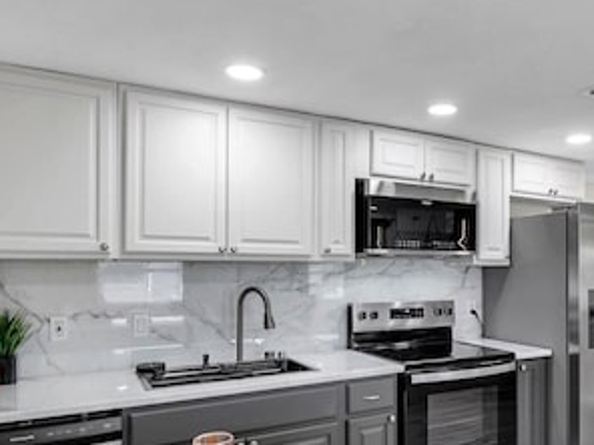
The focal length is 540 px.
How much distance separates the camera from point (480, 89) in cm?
249

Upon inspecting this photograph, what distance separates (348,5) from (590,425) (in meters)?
2.82

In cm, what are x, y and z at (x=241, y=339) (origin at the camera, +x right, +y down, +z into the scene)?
(-26, 62, 284)

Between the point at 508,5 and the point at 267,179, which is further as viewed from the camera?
the point at 267,179

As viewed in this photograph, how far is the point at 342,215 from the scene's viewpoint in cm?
303

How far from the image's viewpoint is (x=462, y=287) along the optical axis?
12.3 feet

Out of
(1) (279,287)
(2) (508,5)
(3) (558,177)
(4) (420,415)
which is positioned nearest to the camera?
(2) (508,5)

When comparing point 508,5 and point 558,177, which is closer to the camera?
point 508,5

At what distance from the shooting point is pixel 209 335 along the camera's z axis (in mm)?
2942

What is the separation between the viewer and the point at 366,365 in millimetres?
2699

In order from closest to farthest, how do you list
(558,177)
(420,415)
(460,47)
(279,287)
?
(460,47)
(420,415)
(279,287)
(558,177)

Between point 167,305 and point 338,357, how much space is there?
3.13ft

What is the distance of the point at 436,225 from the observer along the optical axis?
10.6 ft

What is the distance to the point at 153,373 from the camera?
101 inches

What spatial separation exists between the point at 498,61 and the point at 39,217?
2007mm

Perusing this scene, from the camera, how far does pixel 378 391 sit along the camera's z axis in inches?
103

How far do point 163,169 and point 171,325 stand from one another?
0.82 metres

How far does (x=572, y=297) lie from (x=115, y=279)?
2.59 meters

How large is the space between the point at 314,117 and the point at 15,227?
1.51 m

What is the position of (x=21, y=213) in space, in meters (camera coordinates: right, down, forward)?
(-1.09, -0.02, 2.41)

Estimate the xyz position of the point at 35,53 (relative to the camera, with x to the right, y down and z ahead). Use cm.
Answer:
(-99, -65, 236)

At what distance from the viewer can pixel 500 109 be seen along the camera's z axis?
278 cm

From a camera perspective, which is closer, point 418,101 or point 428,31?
point 428,31
